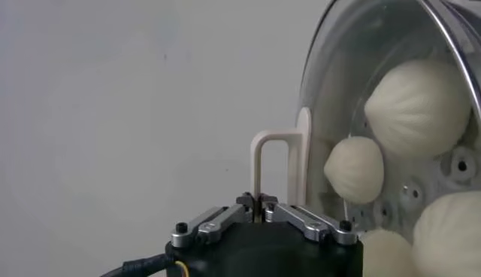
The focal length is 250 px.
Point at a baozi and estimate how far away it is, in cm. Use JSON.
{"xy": [355, 166], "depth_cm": 26.4}
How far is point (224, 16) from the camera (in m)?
0.481
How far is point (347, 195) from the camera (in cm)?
27.3
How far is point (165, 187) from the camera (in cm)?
54.2
